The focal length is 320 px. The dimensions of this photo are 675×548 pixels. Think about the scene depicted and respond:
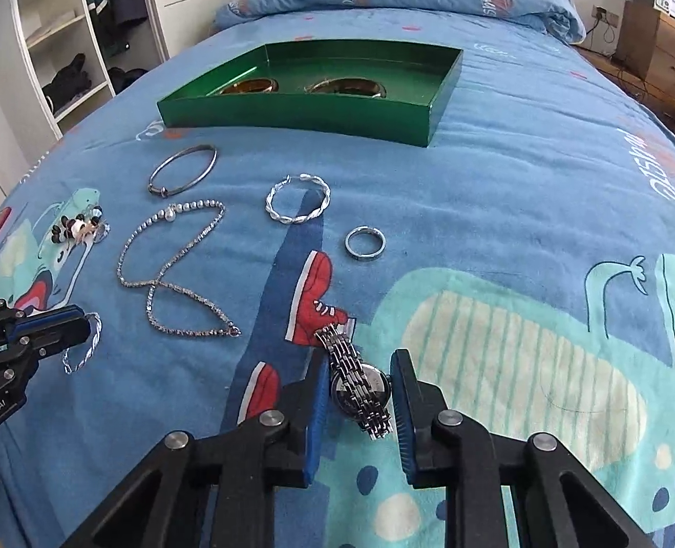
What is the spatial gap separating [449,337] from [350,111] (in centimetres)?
17.4

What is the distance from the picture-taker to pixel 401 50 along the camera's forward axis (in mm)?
329

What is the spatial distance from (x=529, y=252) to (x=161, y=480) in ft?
0.605

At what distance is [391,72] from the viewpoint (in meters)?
0.321

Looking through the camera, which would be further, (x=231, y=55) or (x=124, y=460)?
(x=231, y=55)

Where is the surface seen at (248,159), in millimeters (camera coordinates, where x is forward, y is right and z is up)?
(227, -70, 88)

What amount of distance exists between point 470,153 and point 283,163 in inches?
5.37

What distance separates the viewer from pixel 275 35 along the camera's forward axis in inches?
23.87

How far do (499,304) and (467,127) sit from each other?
17.1cm

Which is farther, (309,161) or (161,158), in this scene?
(161,158)

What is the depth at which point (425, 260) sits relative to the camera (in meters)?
0.155

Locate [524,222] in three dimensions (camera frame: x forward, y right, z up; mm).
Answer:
(162, 110, 31)

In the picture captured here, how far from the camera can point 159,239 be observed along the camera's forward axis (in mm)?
194

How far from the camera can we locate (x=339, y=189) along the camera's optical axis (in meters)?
0.191

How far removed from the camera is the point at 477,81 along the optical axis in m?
0.309

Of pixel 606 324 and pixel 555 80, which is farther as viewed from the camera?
pixel 555 80

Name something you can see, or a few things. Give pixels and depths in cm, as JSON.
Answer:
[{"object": "steel watch", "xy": [358, 382], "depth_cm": 11.2}]

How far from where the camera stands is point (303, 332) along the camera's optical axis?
14.3 cm
